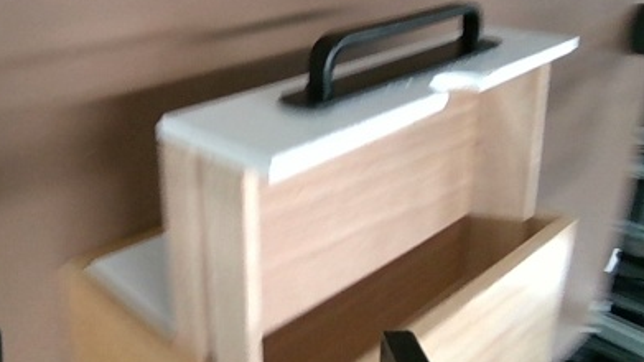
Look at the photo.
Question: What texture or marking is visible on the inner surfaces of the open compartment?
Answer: The inner surfaces show a light brown wood grain.

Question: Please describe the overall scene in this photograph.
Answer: A light wooden drawer with a white front and a black handle stands open, seen at a tilted angle. A brown, wood-like surface lies behind it, and blurred dark and grey items appear at the right edge. A small black tip, probably part of the gripper, is visible at the bottom.

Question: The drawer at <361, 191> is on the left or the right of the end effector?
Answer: Right, as far as I can tell.

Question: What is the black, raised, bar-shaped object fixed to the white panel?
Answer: A black handle.

